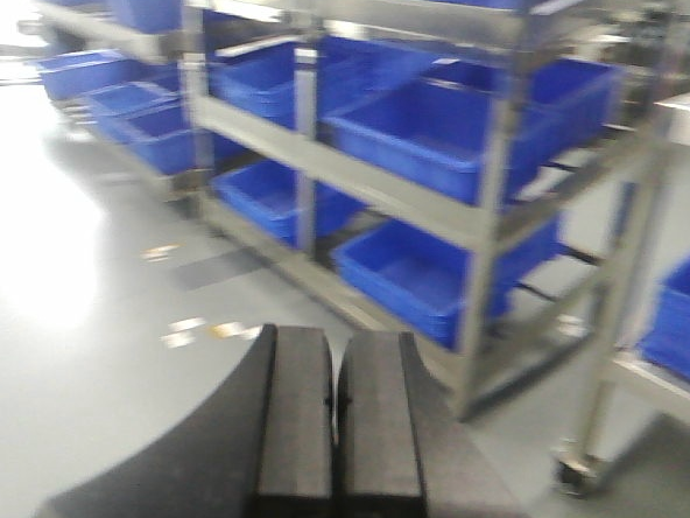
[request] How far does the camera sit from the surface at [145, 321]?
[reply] 178.7 cm.
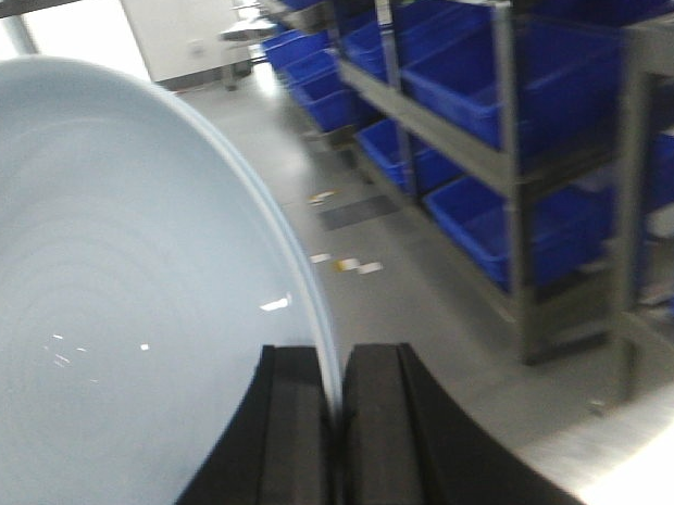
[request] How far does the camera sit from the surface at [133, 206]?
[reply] 15.2 cm.
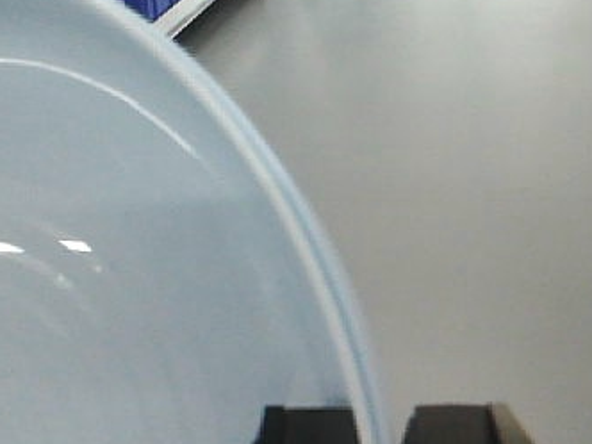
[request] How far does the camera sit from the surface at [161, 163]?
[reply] 16.9 cm.
